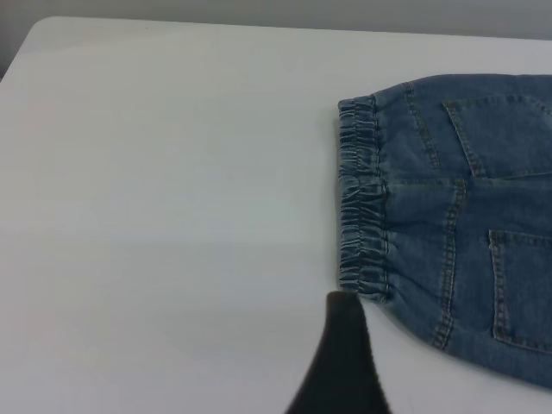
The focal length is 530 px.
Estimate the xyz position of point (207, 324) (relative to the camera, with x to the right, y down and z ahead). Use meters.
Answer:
(-0.064, 0.097, 0.458)

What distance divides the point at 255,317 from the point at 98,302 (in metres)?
0.14

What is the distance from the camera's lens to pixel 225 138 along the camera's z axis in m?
0.58

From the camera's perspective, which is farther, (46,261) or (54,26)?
(54,26)

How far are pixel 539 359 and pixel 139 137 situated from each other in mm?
438

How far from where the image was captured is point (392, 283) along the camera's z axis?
446 mm

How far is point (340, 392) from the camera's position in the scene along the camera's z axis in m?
0.08

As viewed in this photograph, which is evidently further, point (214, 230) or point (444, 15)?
point (444, 15)

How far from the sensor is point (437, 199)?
48.9cm

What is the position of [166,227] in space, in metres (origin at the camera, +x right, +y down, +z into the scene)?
(-0.111, 0.014, 0.512)

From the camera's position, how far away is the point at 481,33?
2.490 ft

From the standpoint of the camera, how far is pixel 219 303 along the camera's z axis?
1.541ft

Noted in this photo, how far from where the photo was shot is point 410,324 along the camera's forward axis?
43.2cm

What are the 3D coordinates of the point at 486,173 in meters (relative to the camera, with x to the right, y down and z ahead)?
(0.194, -0.037, 0.502)

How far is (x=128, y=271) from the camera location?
484mm

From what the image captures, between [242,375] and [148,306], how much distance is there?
104 mm

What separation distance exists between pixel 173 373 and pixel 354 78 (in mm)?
407

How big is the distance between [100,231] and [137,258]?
0.157 ft

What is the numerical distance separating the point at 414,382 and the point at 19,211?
39.2 centimetres

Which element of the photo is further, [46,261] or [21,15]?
[21,15]

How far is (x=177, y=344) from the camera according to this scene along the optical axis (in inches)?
17.59
